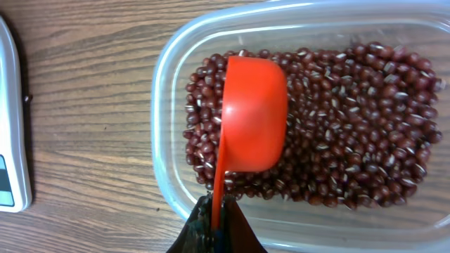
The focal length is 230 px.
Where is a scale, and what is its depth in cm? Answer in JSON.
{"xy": [15, 180], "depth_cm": 22.1}
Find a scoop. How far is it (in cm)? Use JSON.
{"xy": [255, 87], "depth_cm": 10.6}
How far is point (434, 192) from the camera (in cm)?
15.8
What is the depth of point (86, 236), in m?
0.228
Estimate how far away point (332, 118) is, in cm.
13.7
